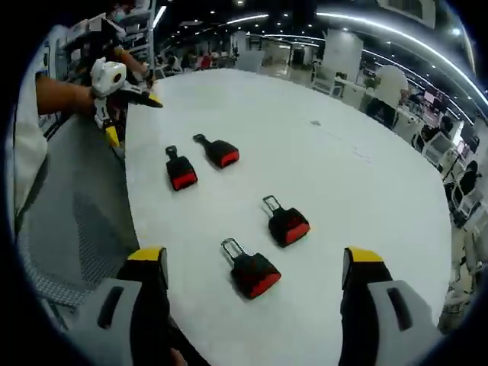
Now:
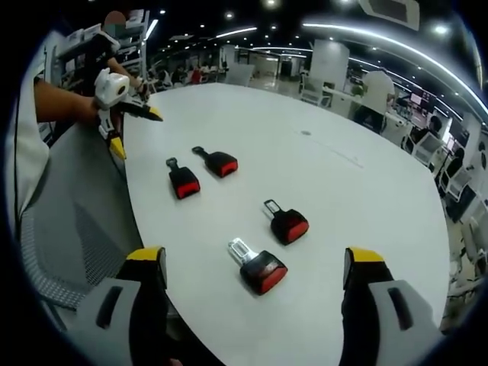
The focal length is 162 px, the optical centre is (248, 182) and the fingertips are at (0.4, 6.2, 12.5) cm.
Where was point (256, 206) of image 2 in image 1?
[255, 202]
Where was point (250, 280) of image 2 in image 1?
[241, 284]
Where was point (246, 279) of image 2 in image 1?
[237, 282]
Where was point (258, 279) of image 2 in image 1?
[249, 283]
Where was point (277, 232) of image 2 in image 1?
[274, 232]
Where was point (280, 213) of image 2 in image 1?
[280, 212]
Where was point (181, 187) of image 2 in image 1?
[177, 178]
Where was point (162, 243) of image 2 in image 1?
[160, 241]
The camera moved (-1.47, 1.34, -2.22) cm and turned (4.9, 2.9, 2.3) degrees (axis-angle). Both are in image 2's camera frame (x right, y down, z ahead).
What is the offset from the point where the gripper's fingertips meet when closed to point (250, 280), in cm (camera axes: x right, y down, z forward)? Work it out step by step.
In image 1: (241, 284)
Lens distortion: too large to triangulate
Depth ≈ 18.5 cm
Right of the camera ≈ 0.2 cm
Down from the camera ≈ 12.7 cm
From the fingertips = (right, down, depth) - fingertips = (0.2, 12.7, 18.5) - (0.4, 6.2, 12.5) = (-0.2, 6.5, 6.0) cm
Between the fingers? no
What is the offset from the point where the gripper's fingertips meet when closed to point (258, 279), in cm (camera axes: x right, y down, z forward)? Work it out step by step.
In image 1: (249, 283)
Lens distortion: too large to triangulate
Depth ≈ 18.1 cm
Right of the camera ≈ 1.3 cm
Down from the camera ≈ 12.3 cm
From the fingertips = (right, down, depth) - fingertips = (1.3, 12.3, 18.1) - (0.4, 6.2, 12.5) = (0.9, 6.1, 5.6) cm
Between the fingers? no
